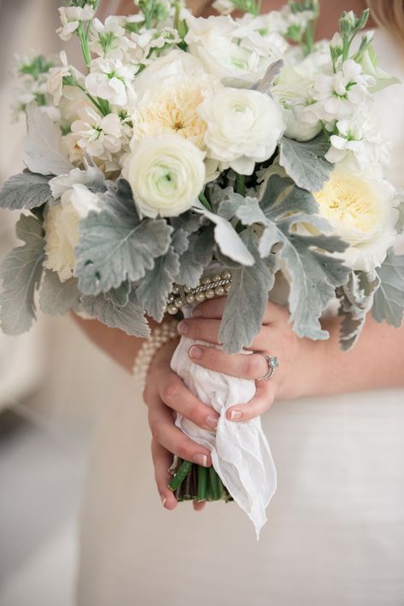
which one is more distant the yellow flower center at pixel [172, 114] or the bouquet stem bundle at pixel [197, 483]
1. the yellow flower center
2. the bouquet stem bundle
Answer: 2
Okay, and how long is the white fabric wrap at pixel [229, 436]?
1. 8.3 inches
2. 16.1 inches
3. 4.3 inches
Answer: 1
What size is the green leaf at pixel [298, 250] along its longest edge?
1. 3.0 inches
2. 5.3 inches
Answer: 2
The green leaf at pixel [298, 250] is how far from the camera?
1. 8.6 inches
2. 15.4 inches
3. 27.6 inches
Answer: 3
